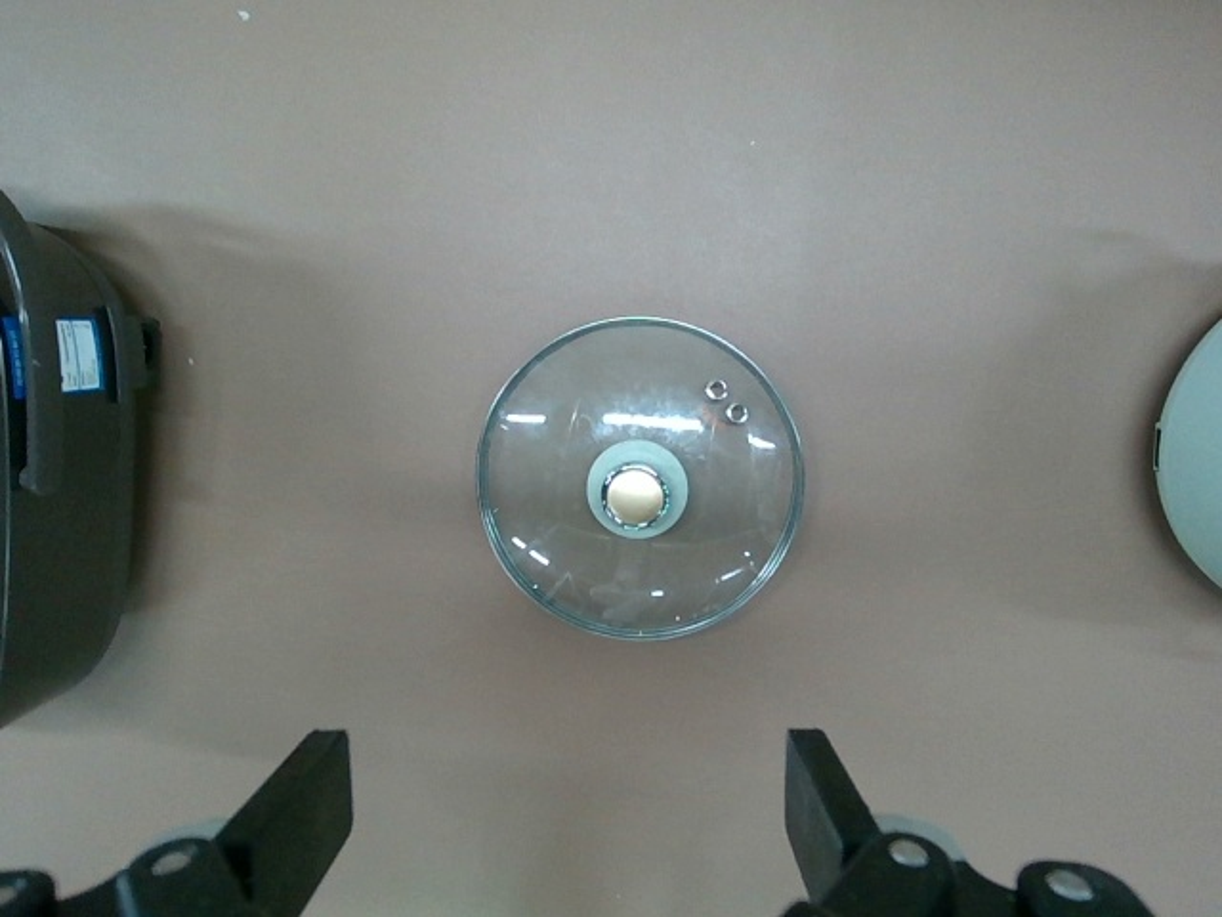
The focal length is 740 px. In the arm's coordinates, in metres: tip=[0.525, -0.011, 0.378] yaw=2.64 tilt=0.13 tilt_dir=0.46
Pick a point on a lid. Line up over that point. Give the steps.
Lid: at (642, 478)
Where the gripper would land: (641, 450)
Offset right in the picture: about 0.001 m
Offset up in the picture: about -0.019 m
Picture right, in the arm's axes = (cos(yaw), sin(yaw)) = (cos(2.64), sin(2.64)) = (-0.877, 0.481)
Picture up, in the arm's axes = (-sin(yaw), cos(yaw)) = (-0.481, -0.877)
Move = offset right * picture right + offset up * picture up = 0.001 * (-0.877, 0.481) + (-0.019) * (-0.481, -0.877) = (0.008, 0.017) m
Goal = tip + move = (0.525, -0.011) + (0.008, 0.017) = (0.533, 0.006) m
Distance to move = sqrt(0.008^2 + 0.017^2) = 0.019 m
Lined up before moving (within 0.02 m)? 0.019 < 0.02, so yes
